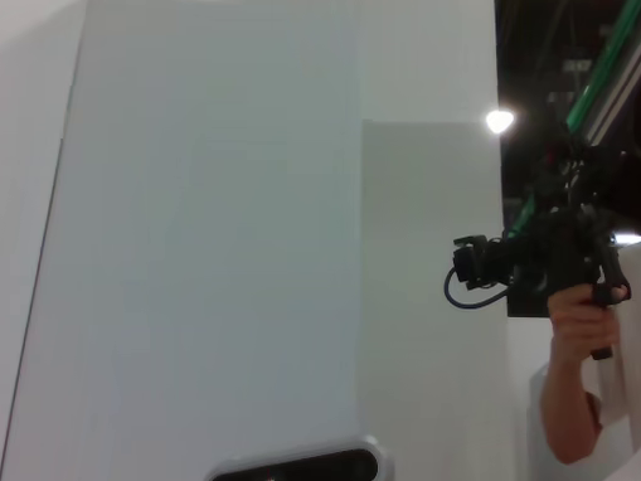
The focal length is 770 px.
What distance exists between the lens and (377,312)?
191.8 cm

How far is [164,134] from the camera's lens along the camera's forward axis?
0.99 meters

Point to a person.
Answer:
[613,341]

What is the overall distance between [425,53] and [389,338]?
811 millimetres

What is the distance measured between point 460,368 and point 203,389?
42.38 inches

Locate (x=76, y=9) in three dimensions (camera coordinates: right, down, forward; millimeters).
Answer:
(-323, -306, 1004)

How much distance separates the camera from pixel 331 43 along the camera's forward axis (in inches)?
41.79

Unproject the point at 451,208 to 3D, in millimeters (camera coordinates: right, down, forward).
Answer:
(335, -83, 1987)

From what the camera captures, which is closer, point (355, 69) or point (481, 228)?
point (355, 69)

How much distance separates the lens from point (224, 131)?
100.0 cm

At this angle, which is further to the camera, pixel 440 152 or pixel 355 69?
pixel 440 152

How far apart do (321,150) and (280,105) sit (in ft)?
0.28

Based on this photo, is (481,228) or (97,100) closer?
(97,100)

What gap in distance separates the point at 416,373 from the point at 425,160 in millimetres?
561

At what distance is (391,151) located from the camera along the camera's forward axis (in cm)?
205.7

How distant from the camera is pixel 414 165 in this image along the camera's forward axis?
6.679 ft

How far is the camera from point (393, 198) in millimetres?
2011

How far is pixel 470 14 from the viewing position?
217.8 cm
